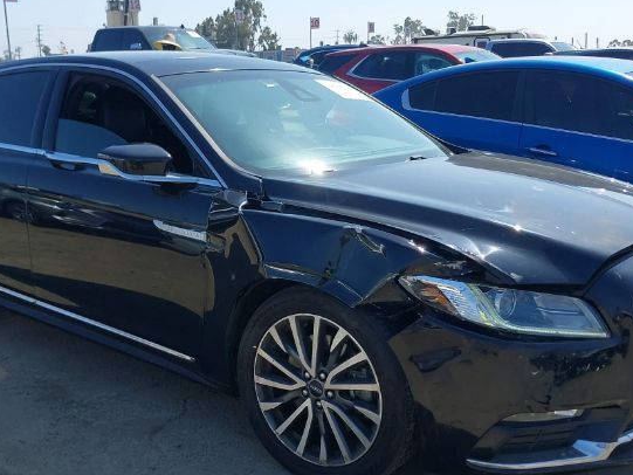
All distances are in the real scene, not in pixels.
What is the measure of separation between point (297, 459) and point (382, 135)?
181 cm

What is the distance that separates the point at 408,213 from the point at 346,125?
1258 millimetres

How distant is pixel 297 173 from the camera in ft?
11.4

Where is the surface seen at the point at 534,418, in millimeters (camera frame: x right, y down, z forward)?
(728, 606, 2702)

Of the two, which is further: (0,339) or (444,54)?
(444,54)

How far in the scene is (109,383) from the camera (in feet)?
13.7

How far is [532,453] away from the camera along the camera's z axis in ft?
9.00

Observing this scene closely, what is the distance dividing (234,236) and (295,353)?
1.77 ft

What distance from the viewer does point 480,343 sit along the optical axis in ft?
8.78

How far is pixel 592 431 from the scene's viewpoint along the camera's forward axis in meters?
2.75

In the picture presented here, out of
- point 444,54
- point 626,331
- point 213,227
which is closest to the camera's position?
point 626,331

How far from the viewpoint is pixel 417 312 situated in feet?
9.07

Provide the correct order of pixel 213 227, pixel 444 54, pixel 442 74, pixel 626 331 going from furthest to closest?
pixel 444 54
pixel 442 74
pixel 213 227
pixel 626 331

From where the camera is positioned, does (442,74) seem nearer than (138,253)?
No

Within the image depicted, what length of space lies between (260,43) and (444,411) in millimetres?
74201

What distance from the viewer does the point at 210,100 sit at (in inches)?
149

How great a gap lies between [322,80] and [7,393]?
2405 mm

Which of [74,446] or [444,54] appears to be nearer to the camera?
[74,446]

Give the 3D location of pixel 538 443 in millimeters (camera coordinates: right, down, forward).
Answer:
(754, 702, 2739)

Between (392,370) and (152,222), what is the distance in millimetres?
1352

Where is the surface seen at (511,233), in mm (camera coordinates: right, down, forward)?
(699, -14, 2897)

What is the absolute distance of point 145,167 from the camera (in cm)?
340

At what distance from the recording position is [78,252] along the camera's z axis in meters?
3.93
